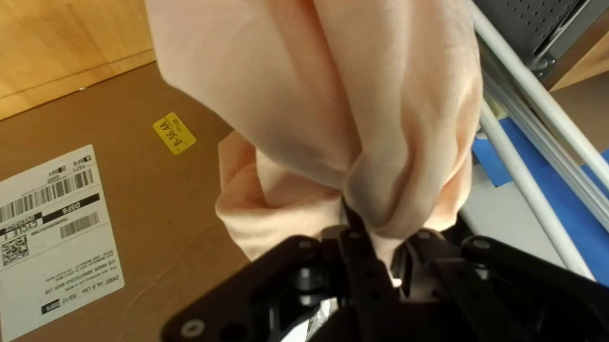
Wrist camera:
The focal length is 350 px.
Which is closer to the camera if you compare the spot at pixel (15, 315) and the spot at pixel (365, 200)?
Of the spot at pixel (15, 315) and the spot at pixel (365, 200), nearest the camera position is the spot at pixel (365, 200).
distance camera the spot at pixel (515, 251)
The distance from the camera to the spot at pixel (515, 251) is 11.7 cm.
Distance of the spot at pixel (71, 164) from the lens?
The camera is separated from the spot at pixel (71, 164) by 34.0 cm.
